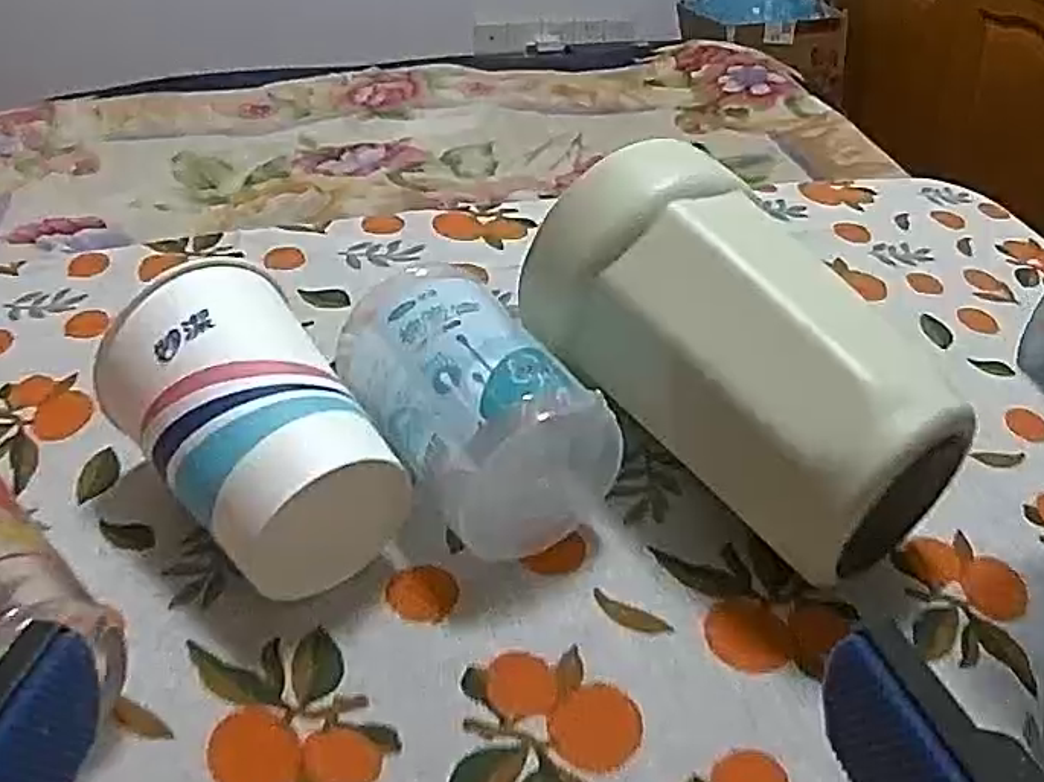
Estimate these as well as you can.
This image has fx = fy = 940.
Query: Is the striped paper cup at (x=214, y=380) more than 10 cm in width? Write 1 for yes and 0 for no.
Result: 0
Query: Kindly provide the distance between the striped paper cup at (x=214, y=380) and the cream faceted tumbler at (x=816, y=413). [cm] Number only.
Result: 16.2
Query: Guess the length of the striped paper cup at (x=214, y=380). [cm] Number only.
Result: 10.5
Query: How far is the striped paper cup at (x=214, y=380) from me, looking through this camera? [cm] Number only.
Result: 24.9
